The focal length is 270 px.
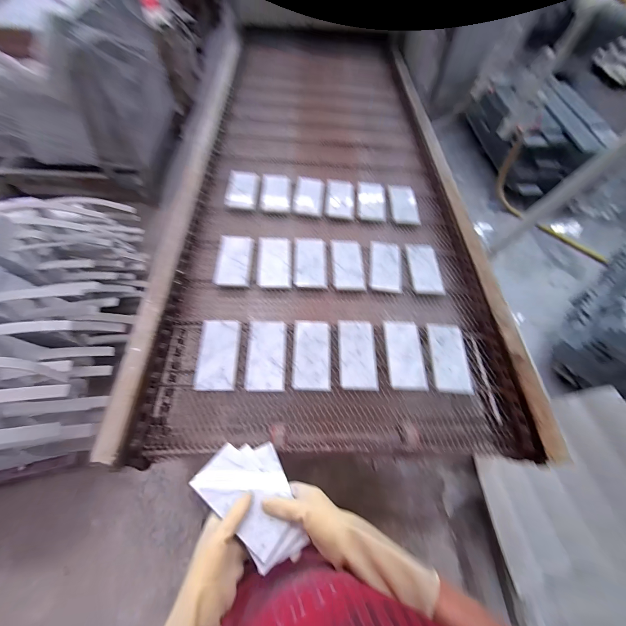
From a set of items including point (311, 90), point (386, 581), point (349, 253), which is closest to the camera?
point (386, 581)

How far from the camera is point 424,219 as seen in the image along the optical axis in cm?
85.9

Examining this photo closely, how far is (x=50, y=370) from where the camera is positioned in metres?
0.862

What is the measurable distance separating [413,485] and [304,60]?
2120 mm

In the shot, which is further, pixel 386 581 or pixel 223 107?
pixel 223 107

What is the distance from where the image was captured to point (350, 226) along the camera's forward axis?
81.6 centimetres

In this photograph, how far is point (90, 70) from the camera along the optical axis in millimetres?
1216

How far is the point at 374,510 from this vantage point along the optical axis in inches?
43.62

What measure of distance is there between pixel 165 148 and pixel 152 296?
219.7cm

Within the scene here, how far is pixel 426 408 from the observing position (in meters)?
0.578

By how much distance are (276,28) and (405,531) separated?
262.0 cm

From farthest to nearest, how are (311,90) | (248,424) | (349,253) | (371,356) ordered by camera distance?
(311,90)
(349,253)
(371,356)
(248,424)

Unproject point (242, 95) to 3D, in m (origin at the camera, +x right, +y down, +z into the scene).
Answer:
(-0.312, -0.961, 1.176)

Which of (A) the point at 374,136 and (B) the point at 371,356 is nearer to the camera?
(B) the point at 371,356

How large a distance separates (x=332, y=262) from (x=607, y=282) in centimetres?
215.2

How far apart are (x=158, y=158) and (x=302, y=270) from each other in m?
2.131

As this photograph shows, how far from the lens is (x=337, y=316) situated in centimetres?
66.9

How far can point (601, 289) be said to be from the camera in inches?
67.08

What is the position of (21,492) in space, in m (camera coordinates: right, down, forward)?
(-1.229, 0.757, 1.129)

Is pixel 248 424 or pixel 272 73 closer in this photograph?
pixel 248 424

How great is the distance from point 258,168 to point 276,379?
0.711 m

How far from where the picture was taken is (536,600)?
101.3 cm

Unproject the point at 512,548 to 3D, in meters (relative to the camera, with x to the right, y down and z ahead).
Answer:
(0.768, 0.906, 1.038)
